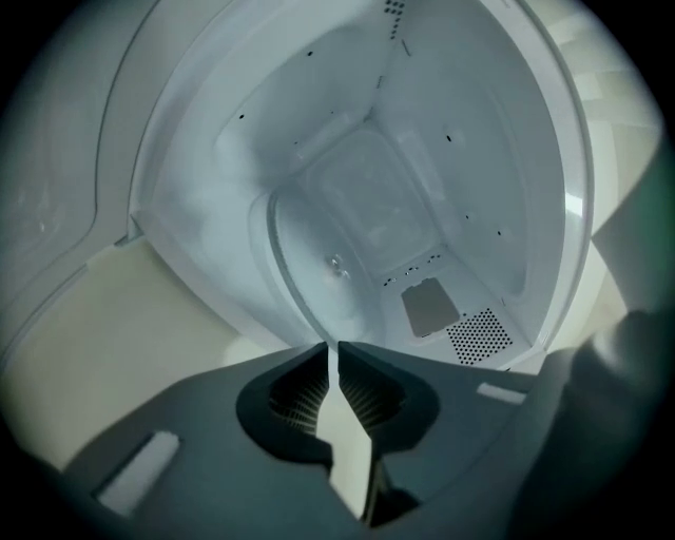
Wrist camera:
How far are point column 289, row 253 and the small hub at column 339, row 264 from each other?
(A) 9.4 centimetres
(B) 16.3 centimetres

A

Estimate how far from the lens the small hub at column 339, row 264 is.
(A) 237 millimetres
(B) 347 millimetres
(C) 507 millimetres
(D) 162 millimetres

A

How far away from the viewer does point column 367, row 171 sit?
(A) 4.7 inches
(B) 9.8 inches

B

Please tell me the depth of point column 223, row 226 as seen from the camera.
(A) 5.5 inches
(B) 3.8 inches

B

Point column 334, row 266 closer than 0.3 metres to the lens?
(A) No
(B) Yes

B

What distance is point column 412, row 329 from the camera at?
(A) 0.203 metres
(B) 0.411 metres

A

